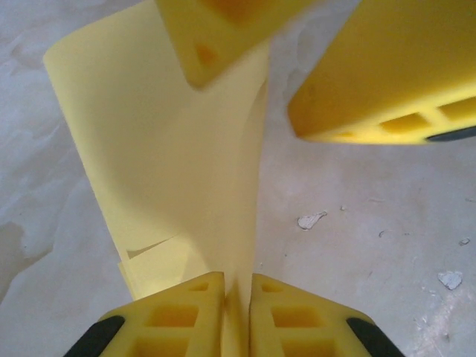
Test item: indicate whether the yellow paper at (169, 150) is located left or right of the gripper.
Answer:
Left.
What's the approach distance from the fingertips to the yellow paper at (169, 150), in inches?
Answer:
2.0 in.
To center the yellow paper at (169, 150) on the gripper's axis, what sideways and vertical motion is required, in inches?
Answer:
Left: 1.1 in, up: 1.1 in.
